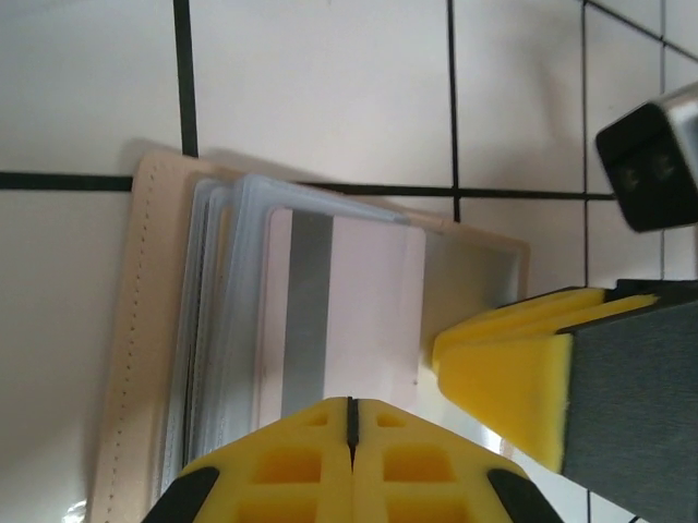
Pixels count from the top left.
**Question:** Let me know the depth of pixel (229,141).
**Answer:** 11.6 cm.

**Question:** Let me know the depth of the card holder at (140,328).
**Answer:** 10.4 cm.

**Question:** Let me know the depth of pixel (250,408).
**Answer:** 12.0 cm.

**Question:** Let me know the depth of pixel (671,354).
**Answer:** 10.3 cm.

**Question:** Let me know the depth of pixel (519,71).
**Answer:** 18.8 cm.

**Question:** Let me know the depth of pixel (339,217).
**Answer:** 13.2 cm.

